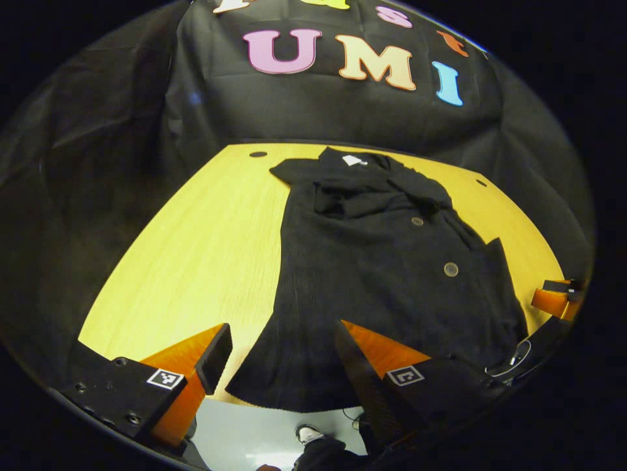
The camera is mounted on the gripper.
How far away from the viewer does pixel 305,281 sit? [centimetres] Approx. 21.7 cm
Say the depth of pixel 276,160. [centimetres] Approx. 50.8 cm
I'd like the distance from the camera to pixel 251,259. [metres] Approx. 0.239 m
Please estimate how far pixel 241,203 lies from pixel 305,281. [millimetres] Approx. 200 mm
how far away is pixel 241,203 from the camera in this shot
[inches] Approx. 13.1 in
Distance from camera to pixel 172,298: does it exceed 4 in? Yes
